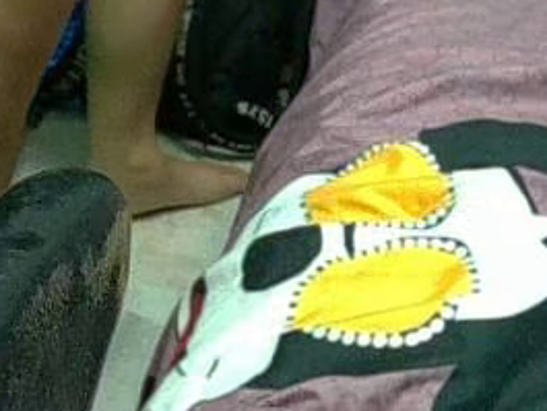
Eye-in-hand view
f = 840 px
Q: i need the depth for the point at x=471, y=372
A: 0.255 m
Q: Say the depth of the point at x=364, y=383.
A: 0.255 m
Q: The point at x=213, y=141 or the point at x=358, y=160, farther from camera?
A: The point at x=213, y=141
